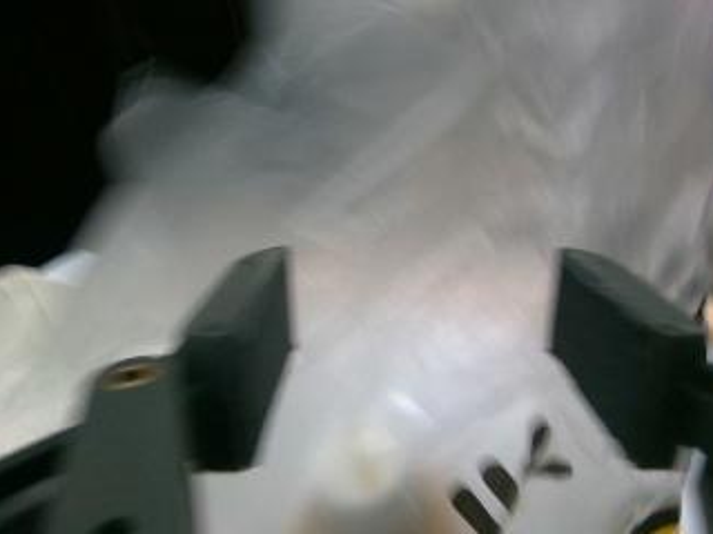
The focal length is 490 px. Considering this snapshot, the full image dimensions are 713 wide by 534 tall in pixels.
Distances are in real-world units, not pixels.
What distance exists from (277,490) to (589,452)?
0.675 ft

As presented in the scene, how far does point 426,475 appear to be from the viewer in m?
0.311

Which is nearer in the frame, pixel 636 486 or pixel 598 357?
pixel 598 357

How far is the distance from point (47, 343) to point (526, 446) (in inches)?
17.43

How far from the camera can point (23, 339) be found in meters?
0.469

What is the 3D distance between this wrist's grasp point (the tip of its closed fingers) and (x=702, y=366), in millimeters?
56

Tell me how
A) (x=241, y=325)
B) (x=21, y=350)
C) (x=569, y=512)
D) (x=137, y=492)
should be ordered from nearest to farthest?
(x=137, y=492), (x=241, y=325), (x=569, y=512), (x=21, y=350)

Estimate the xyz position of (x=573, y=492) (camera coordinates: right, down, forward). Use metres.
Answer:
(0.134, 0.139, 0.286)

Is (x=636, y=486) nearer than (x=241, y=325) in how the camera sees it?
No

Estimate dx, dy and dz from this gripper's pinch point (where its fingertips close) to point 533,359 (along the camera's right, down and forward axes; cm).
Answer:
(12.5, 6.8, 26.7)

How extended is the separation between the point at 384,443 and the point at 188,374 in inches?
11.28

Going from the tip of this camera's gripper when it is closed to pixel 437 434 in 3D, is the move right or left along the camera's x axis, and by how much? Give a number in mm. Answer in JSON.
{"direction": "right", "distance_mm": 40}

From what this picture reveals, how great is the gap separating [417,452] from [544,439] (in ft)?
0.285

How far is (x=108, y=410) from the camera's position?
63 millimetres

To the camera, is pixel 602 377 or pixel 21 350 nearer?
pixel 602 377

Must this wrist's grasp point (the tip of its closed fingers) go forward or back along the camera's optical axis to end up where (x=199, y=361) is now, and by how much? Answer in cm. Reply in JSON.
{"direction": "back", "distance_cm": 3.8}

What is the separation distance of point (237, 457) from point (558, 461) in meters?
0.288

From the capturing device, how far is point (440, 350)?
40.6cm

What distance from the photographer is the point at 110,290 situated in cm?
41.4

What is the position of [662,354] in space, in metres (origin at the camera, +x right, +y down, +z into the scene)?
(0.045, 0.013, 0.068)

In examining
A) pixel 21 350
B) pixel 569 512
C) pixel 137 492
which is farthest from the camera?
pixel 21 350

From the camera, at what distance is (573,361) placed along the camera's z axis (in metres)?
0.094

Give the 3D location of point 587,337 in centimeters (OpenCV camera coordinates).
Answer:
(4.4, 1.3, 8.8)

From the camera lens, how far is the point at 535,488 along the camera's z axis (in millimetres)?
292

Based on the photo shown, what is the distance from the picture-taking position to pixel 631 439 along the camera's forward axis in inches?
2.94

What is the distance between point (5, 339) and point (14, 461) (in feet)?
1.555

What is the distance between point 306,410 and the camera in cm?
37.5
